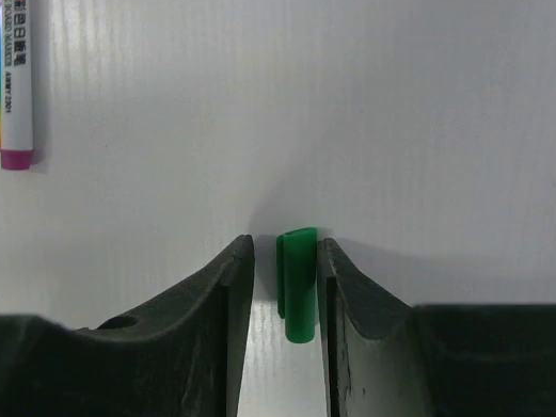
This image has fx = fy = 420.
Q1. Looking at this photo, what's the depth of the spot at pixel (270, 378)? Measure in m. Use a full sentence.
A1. Looking through the camera, the spot at pixel (270, 378) is about 0.16m away.

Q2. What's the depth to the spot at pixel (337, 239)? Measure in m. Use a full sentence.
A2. The spot at pixel (337, 239) has a depth from the camera of 0.15m.

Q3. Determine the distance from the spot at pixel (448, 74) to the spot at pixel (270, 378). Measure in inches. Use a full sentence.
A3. A straight line from the spot at pixel (448, 74) to the spot at pixel (270, 378) would be 5in long.

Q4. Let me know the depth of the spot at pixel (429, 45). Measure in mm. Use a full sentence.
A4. Looking through the camera, the spot at pixel (429, 45) is about 131mm away.

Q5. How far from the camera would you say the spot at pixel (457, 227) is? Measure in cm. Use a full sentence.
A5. Looking through the camera, the spot at pixel (457, 227) is about 14cm away.

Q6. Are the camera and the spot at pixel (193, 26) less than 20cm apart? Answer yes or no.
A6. Yes.

